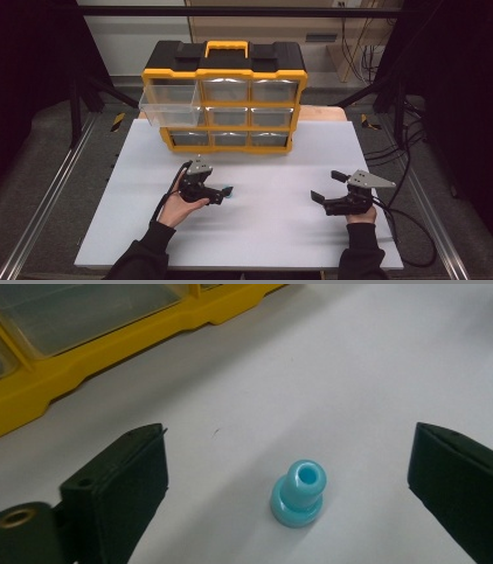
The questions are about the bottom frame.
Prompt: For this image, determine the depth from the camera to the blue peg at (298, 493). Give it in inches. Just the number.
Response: 4.9

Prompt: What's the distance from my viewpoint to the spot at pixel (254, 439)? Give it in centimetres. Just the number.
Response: 17.6

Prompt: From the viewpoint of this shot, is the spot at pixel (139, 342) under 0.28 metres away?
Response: yep

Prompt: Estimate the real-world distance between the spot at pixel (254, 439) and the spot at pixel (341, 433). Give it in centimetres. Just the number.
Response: 5.8

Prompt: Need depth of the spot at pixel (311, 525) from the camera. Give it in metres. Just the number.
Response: 0.148

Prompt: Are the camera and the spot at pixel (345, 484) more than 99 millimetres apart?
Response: yep

